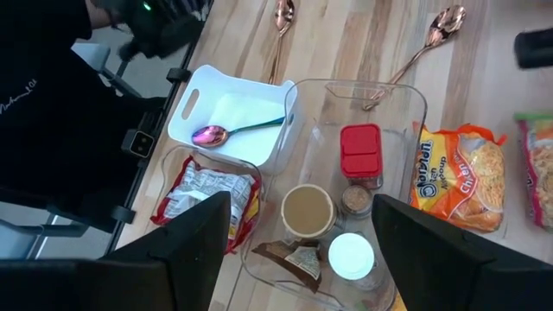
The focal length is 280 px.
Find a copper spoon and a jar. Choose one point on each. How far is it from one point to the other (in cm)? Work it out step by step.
Copper spoon: pixel (450, 18), depth ~ 41.8 cm
Jar: pixel (361, 165), depth ~ 33.3 cm
Gap across the image ~ 27.0 cm
Depth gap = 41.8 - 33.3 = 8.5 cm
Total distance = sqrt(gap across the image**2 + depth gap**2) = sqrt(27.0**2 + 8.5**2) = 28.3 cm
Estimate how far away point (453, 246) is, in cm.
6.5
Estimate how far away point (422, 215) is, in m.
0.08
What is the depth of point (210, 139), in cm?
49.7
